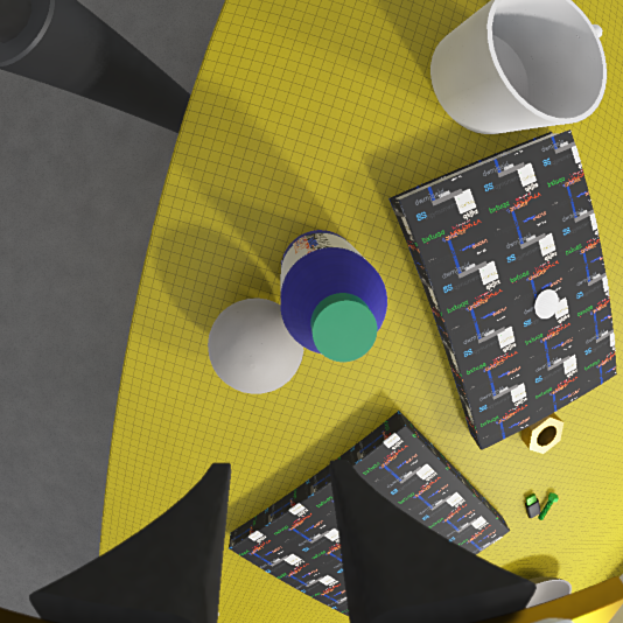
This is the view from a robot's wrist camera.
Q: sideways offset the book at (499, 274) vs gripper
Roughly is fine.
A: right by 0.17 m
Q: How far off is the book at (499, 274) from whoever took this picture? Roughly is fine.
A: 0.30 m
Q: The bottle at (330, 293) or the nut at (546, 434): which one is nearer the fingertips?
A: the bottle
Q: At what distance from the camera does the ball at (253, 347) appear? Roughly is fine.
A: 0.27 m
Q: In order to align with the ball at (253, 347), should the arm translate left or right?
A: left
